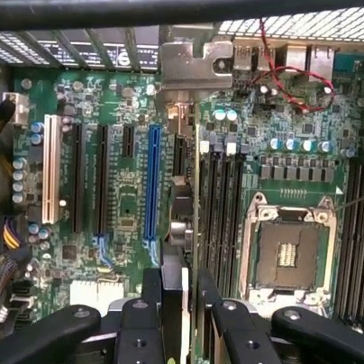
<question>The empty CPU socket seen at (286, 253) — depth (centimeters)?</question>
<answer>around 30.1 centimeters</answer>
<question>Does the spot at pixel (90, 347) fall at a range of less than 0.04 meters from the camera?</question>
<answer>no</answer>
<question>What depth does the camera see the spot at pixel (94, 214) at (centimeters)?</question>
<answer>around 28.6 centimeters</answer>
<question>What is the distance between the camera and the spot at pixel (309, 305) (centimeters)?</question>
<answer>around 30.3 centimeters</answer>
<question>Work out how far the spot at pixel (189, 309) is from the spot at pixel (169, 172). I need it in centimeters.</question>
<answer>around 16.2 centimeters</answer>
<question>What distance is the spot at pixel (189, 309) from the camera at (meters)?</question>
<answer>around 0.138 meters</answer>
